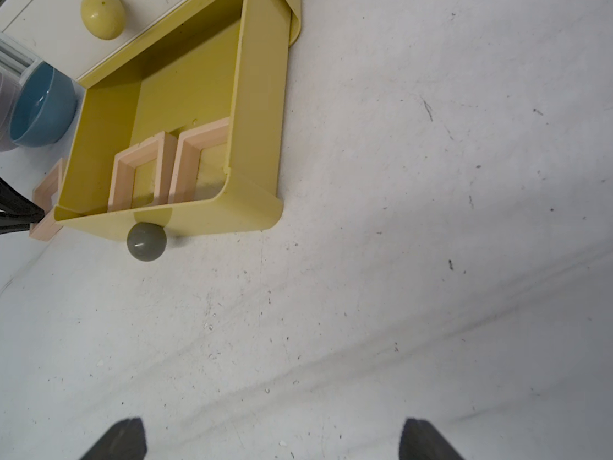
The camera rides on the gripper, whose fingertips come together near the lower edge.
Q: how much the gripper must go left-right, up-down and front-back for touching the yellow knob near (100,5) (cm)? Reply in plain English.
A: 11.6 cm left, 10.2 cm up and 21.6 cm forward in the hand's frame.
